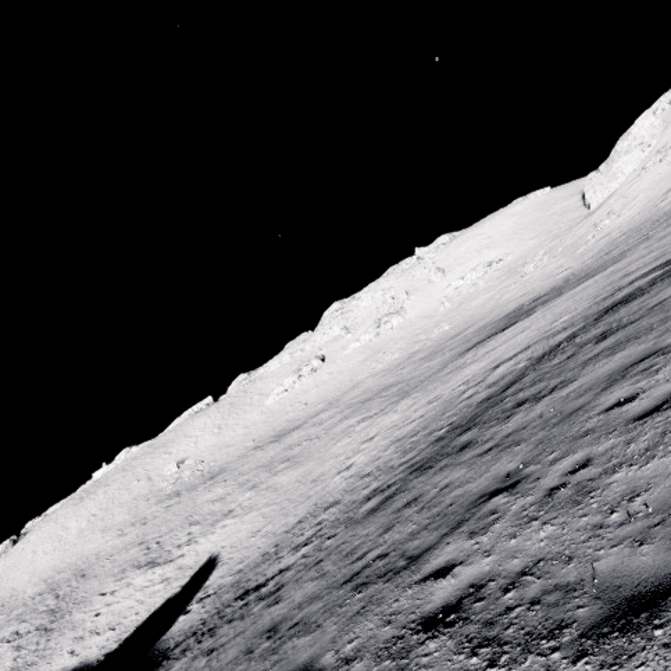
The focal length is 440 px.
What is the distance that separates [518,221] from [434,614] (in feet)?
257

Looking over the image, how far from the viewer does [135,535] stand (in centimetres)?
4597

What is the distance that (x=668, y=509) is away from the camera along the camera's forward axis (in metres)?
4.28

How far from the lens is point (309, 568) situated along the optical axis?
40.8 feet

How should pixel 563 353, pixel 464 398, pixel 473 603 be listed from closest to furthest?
1. pixel 473 603
2. pixel 563 353
3. pixel 464 398

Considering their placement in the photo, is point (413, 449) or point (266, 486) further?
point (266, 486)

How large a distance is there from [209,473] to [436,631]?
58269 mm

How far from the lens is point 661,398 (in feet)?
22.5

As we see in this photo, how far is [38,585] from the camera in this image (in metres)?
48.7

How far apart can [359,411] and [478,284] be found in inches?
1309

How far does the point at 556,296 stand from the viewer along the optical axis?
110 ft

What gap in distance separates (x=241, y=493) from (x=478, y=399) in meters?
28.8

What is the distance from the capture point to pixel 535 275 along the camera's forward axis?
2136 inches

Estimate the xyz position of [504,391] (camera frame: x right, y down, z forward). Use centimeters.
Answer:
(564, 193, 1549)

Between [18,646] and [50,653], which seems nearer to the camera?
[50,653]

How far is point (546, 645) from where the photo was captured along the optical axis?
11.6 ft

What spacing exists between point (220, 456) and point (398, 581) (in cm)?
6036

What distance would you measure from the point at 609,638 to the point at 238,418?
7307 cm

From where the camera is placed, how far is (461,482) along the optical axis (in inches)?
369

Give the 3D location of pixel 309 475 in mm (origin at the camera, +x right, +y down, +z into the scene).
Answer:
(-2032, 10353, 32123)

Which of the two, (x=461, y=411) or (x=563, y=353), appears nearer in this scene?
(x=563, y=353)

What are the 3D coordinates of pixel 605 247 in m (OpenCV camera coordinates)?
(25.36, -8.15, 44.93)

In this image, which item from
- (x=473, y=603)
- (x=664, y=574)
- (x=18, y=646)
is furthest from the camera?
(x=18, y=646)
